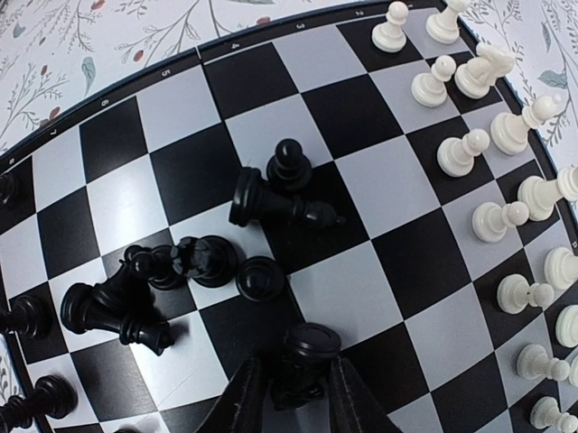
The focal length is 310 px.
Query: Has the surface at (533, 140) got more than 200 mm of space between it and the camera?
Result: No.
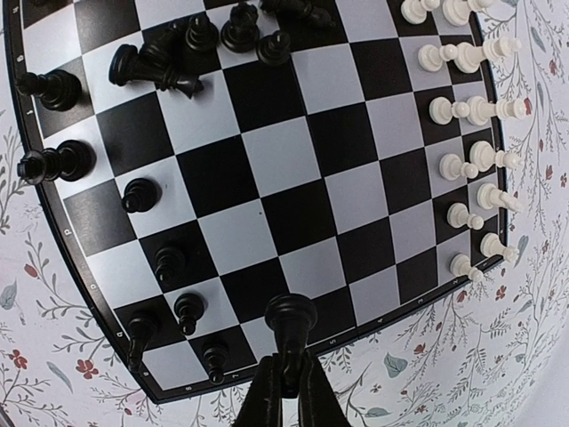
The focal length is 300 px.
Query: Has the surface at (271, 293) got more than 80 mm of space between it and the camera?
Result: Yes.
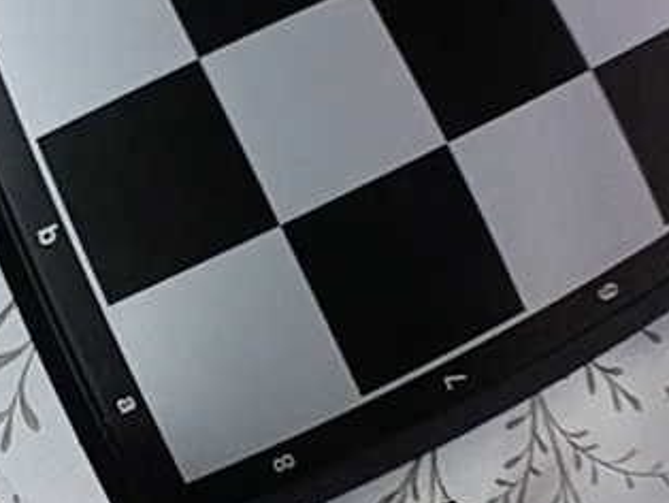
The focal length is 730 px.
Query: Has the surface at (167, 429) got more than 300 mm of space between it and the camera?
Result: No.
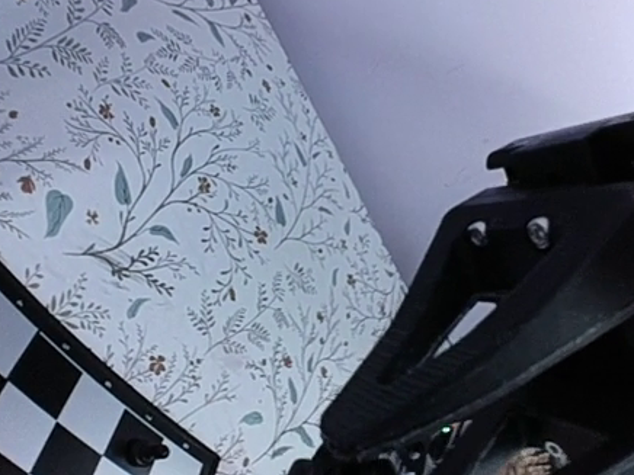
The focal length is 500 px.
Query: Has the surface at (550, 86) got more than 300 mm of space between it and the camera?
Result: Yes.
